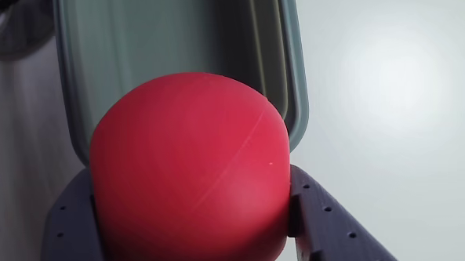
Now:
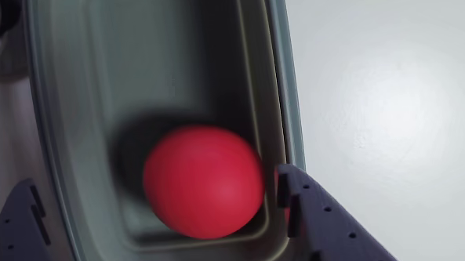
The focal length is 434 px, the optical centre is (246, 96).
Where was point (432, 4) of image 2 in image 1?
out of view
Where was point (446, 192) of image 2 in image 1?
[440, 92]
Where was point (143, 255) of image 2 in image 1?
hidden
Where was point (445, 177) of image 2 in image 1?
[438, 77]
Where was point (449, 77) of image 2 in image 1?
out of view
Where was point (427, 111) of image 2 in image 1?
[415, 12]
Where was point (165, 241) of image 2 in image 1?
hidden
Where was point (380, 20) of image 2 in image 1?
out of view
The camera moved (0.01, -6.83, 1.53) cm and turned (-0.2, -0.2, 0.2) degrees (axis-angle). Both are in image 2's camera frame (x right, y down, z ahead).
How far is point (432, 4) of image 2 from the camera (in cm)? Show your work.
In image 1: out of view, so can't triangulate
Depth ≈ 25.3 cm
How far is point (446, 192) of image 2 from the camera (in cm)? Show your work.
In image 1: (440, 92)
Lens distortion: too large to triangulate
Depth ≈ 25.3 cm
